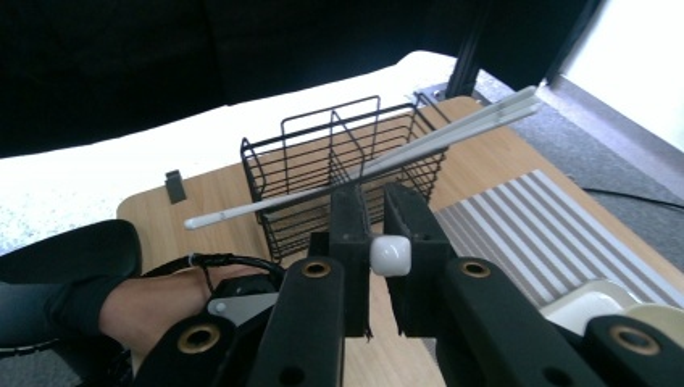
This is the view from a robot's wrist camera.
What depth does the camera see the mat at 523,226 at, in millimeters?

457 mm

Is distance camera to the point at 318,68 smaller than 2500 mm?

yes

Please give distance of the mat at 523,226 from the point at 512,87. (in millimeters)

1096 mm

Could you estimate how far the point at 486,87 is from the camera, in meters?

1.752 m

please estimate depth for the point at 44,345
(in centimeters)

30.9 cm

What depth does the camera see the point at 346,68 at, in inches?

55.8 in

